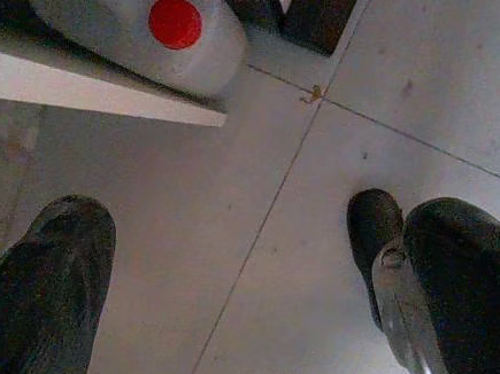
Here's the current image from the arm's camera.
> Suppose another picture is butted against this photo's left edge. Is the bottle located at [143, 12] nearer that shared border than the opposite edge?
yes
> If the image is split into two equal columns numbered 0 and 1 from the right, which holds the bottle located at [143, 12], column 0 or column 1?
column 1
